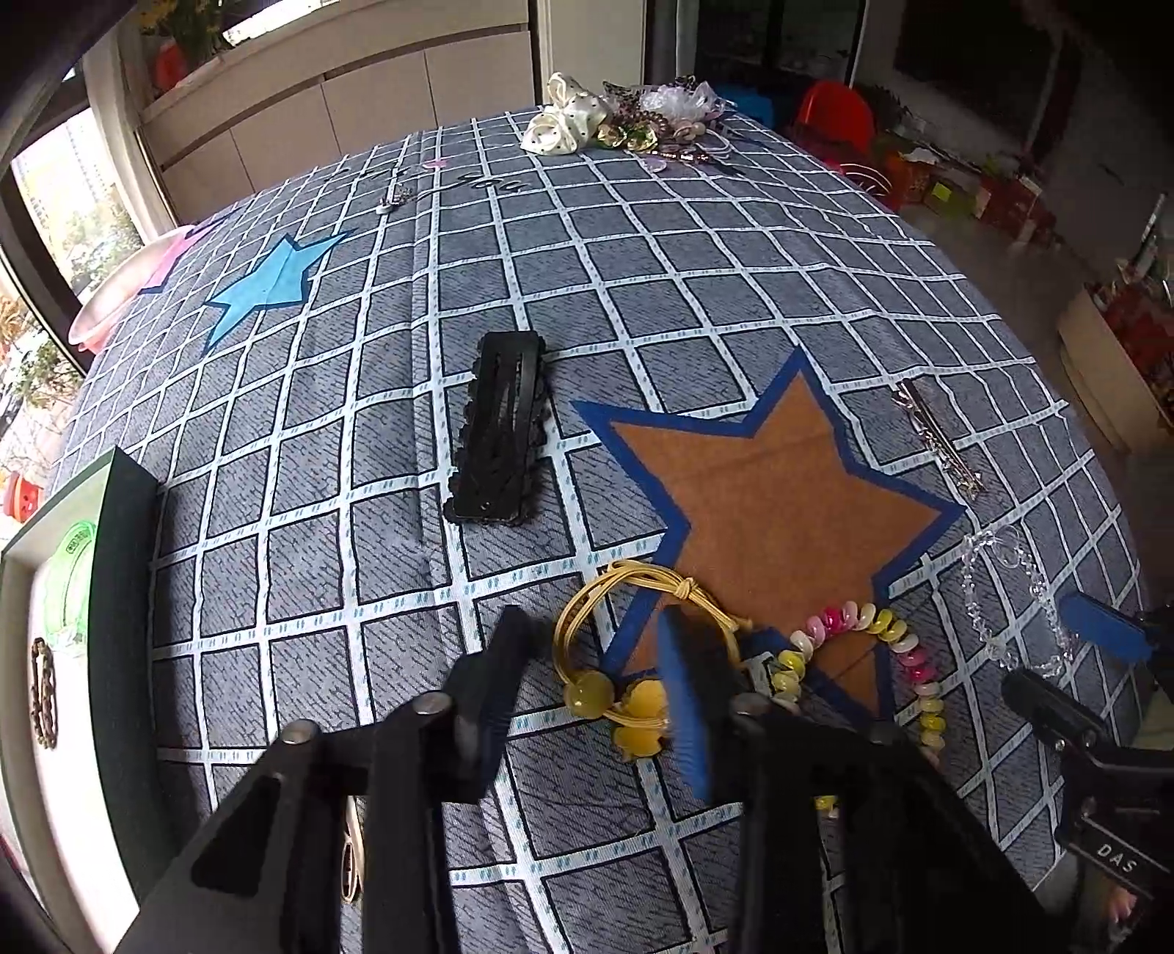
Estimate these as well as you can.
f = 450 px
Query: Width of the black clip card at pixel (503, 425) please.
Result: I'd say 3.0 cm.
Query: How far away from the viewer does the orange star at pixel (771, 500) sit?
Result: About 14.6 cm.
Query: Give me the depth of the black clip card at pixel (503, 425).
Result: 15.5 cm, roughly.
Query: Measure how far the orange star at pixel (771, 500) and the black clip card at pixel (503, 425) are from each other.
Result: Around 9.6 cm, point to point.
